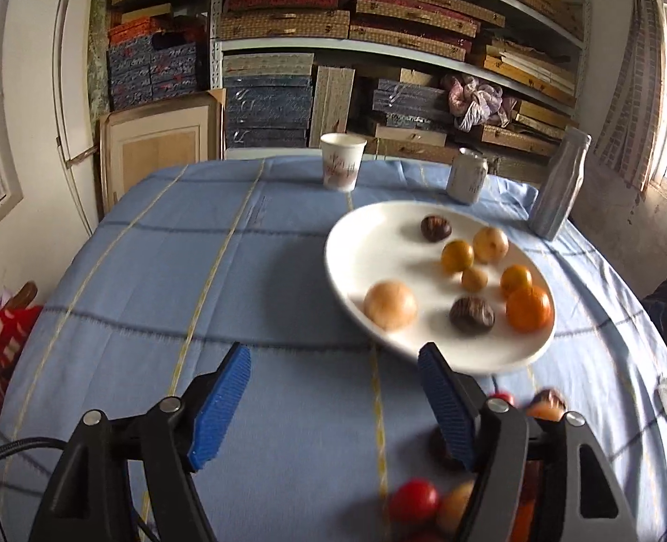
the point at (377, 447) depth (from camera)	6.7 inches.
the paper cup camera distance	16.7 inches.
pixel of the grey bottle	(559, 185)
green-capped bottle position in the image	Not in frame.
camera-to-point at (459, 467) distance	6.0 inches.
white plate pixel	(371, 242)
